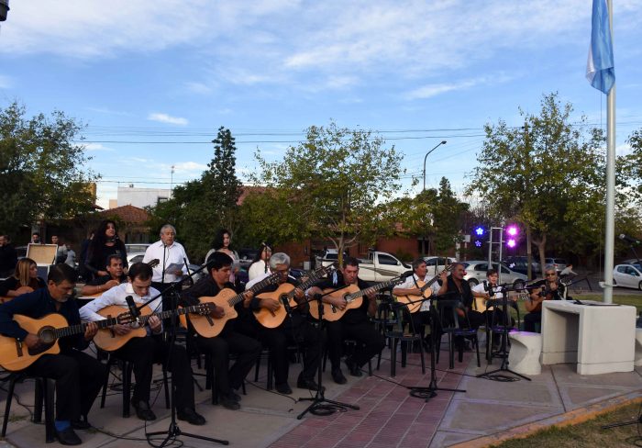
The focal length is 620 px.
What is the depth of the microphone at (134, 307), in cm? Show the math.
Edge pixels: (131, 295), (137, 323)
Physical size across the view ≈ 23.7 cm
Size in pixels = √((137 - 131)² + (323 - 295)²) = 29 px
Distance from the camera = focal length × physical size / size in pixels = 620 × 23.7 / 29 = 506.7 cm
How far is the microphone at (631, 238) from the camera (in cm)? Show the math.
Edge pixels: (619, 235), (641, 244)
Physical size across the view ≈ 31.8 cm
Size in pixels = √((641 - 619)² + (244 - 235)²) = 24 px
Distance from the camera = focal length × physical size / size in pixels = 620 × 31.8 / 24 = 821.5 cm
